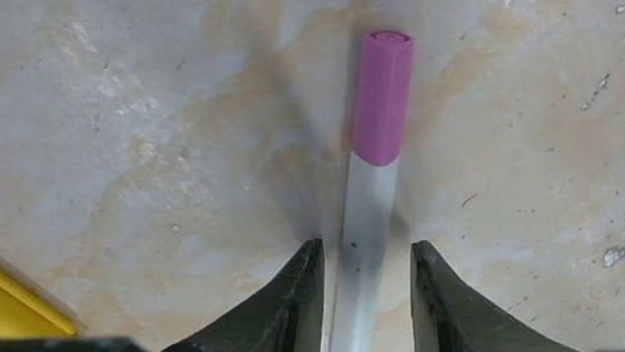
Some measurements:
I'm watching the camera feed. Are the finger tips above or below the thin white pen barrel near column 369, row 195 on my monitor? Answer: Below.
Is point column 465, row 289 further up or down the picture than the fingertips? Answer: Down.
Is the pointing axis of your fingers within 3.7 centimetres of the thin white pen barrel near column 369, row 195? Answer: Yes.
